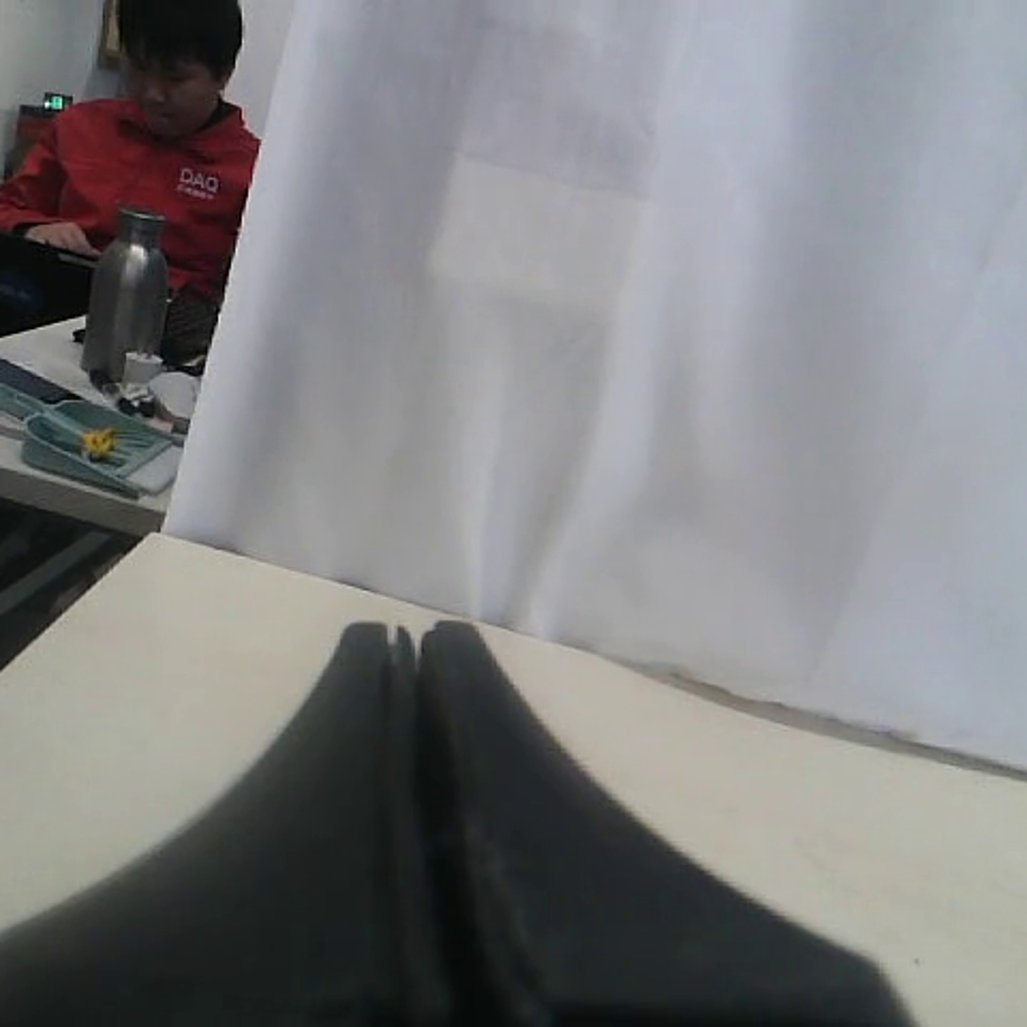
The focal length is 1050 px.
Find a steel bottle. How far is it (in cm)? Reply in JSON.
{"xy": [131, 289], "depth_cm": 99.1}
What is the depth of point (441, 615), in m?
0.677
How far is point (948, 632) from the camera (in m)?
0.633
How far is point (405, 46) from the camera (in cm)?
58.2
